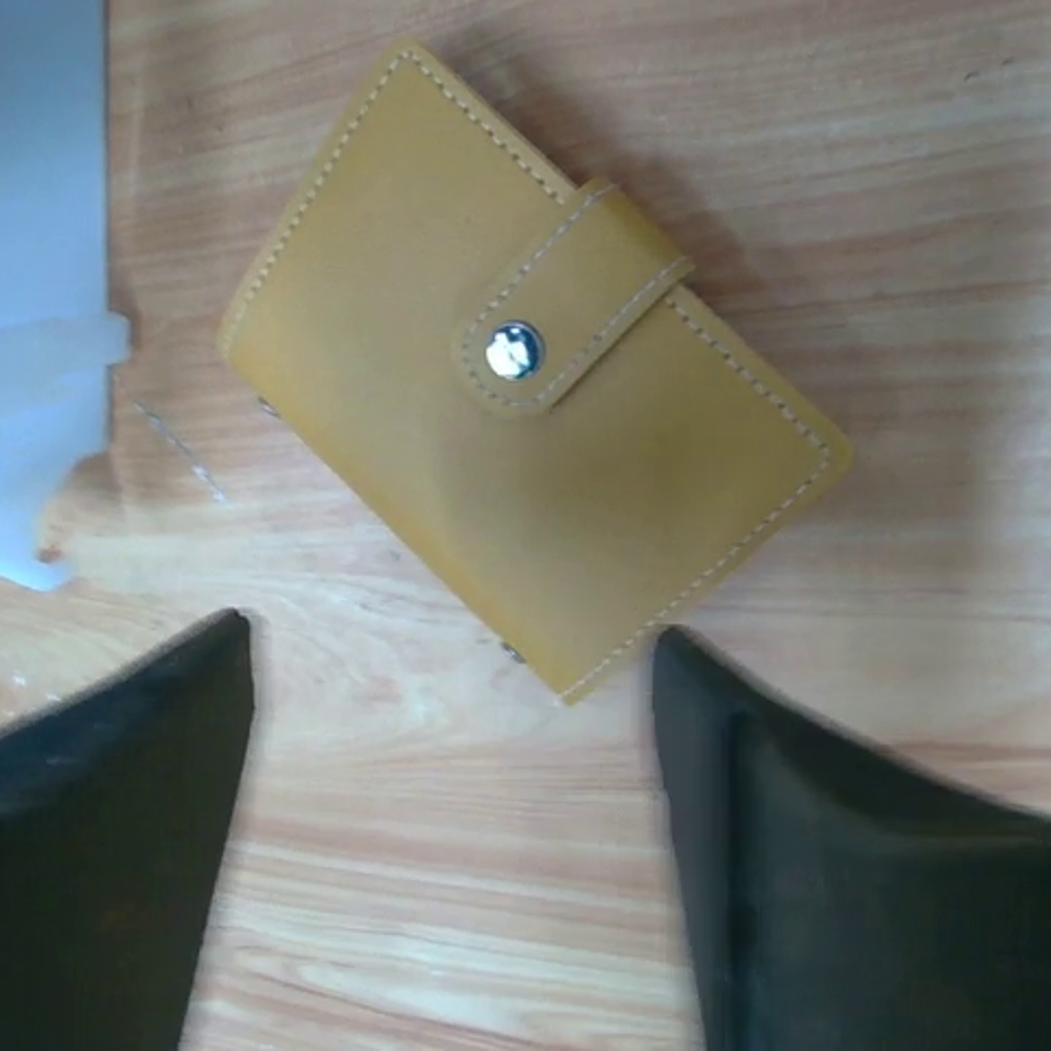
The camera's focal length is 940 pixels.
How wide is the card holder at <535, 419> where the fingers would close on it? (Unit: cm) about 10.3 centimetres
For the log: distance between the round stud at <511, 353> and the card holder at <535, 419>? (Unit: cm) about 1.2 centimetres
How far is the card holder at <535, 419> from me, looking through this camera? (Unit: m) about 0.165 metres
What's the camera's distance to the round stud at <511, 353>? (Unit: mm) about 160 millimetres
